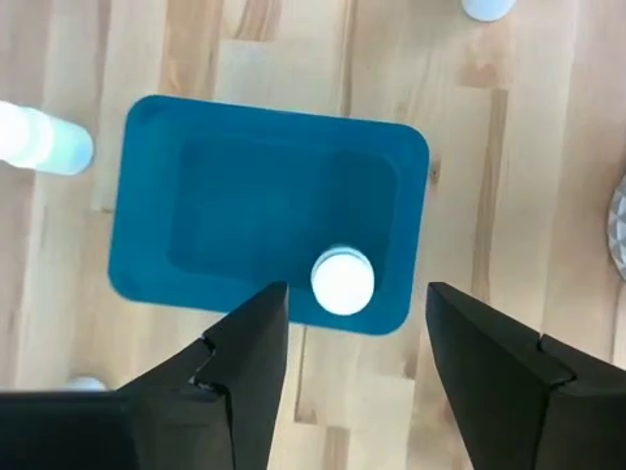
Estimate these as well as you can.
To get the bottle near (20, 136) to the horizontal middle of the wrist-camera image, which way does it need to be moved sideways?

right

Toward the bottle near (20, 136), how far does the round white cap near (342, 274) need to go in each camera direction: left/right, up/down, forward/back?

left 19.7 centimeters / up 8.4 centimeters / forward 0.8 centimeters

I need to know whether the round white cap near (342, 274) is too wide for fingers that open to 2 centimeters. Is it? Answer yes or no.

yes

